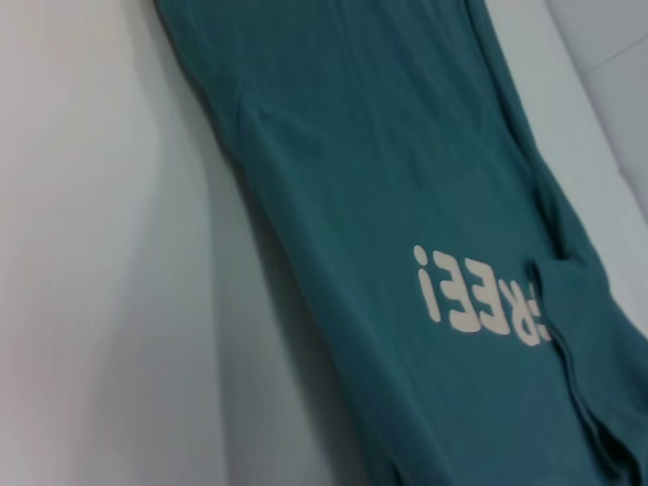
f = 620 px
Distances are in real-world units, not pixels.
From the spot at pixel (598, 37) to the spot at pixel (385, 303) it is 882 millimeters.
From the spot at pixel (107, 234) to the spot at pixel (17, 124) it is 50 millimeters.
From the spot at pixel (412, 321) to the spot at pixel (485, 291) it is 95 millimeters.
